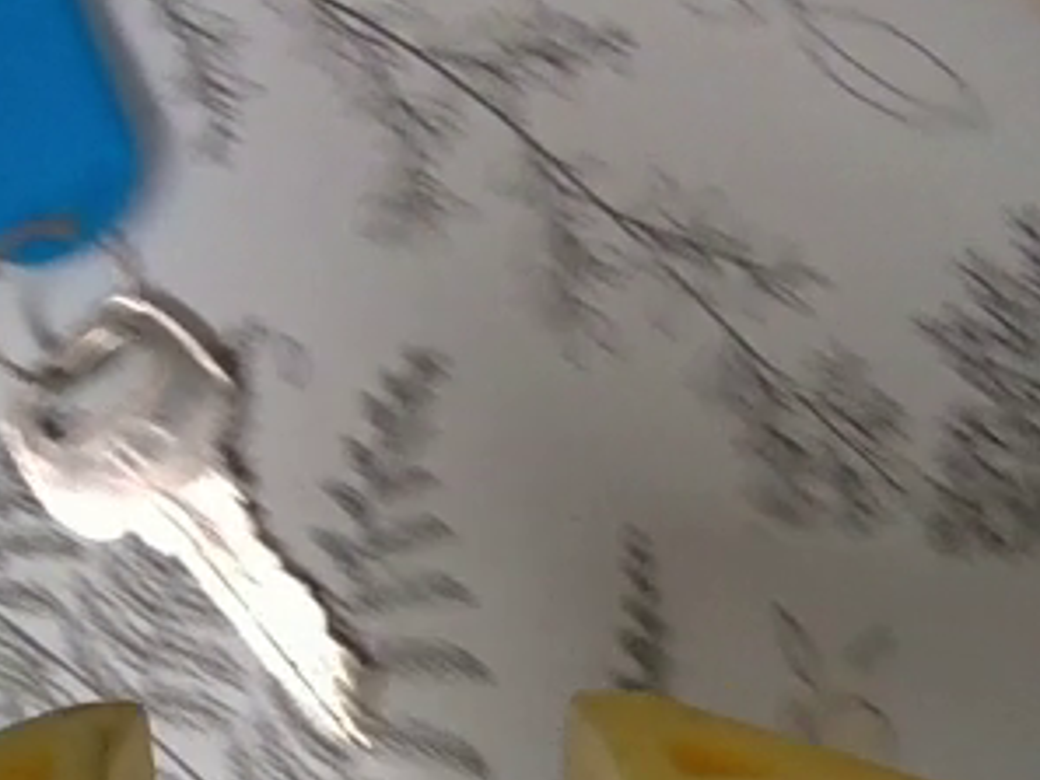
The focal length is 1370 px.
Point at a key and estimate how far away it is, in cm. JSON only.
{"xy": [131, 449], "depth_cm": 15.2}
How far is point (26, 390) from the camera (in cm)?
15.5
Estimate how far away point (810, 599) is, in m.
0.137
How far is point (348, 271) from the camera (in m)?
0.151
